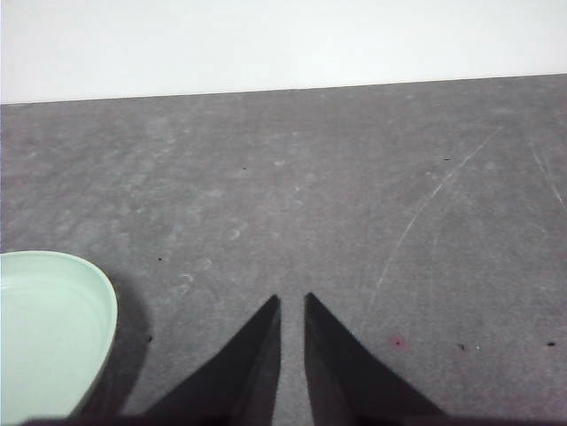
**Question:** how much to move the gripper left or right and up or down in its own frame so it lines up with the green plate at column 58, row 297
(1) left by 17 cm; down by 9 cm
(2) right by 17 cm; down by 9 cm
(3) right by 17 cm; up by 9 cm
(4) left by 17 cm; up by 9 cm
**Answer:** 1

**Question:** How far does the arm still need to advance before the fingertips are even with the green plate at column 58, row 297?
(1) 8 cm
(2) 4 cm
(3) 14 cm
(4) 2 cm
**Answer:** 3

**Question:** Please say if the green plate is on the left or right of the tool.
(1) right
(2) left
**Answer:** 2

